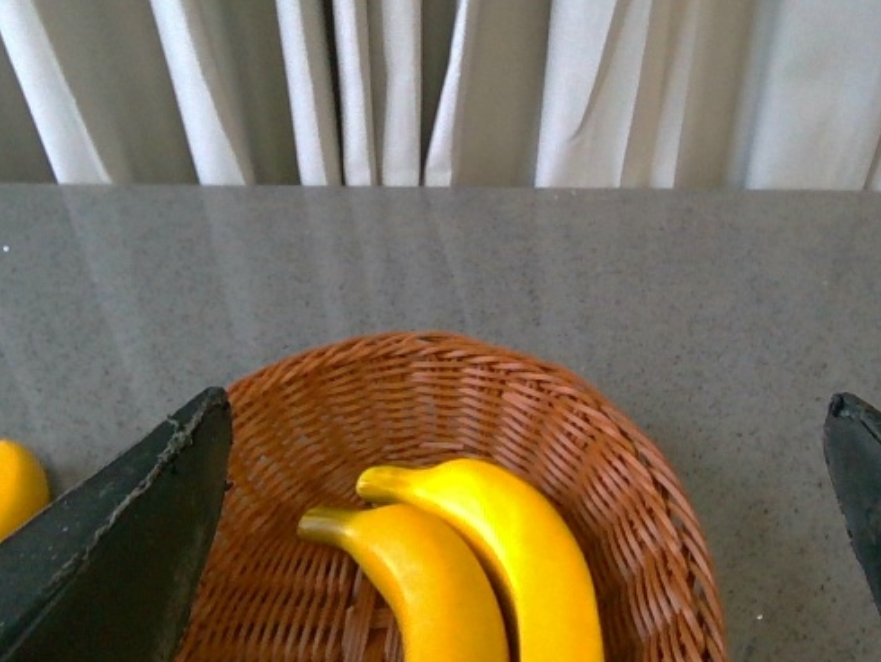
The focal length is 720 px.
Question: by how far is the glossy yellow banana at 531,556 above or below the gripper axis in the wrist cam image
Use cm. Tell me briefly.
Answer: Approximately 17.2 centimetres down.

Question: In the wrist cam view, is the wicker basket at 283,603 up or down from where the gripper points, and by how much (cm)? Tell me briefly.
Answer: Roughly 21.3 centimetres down.

Question: Left or right: where is the wicker basket relative to the jaws? Answer in a sentence.
Answer: That's left.

Question: I need to line up with the glossy yellow banana at 531,556. How far sideways (cm)? Tell me briefly.
Answer: From here, 1.6 centimetres to the right.

